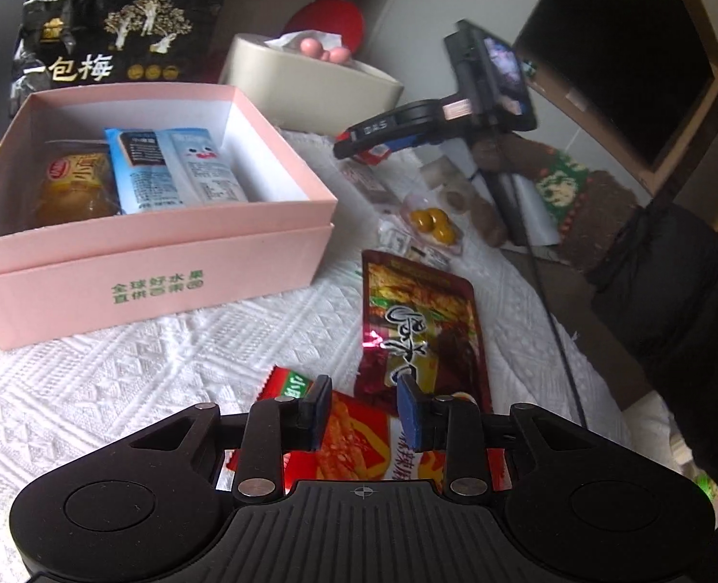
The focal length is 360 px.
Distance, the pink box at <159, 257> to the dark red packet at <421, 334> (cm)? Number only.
15.4
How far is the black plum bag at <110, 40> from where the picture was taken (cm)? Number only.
23.5
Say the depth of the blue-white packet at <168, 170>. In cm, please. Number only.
19.2
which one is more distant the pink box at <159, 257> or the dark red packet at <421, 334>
dark red packet
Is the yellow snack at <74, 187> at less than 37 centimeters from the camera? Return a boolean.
true
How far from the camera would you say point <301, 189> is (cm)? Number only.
21.5
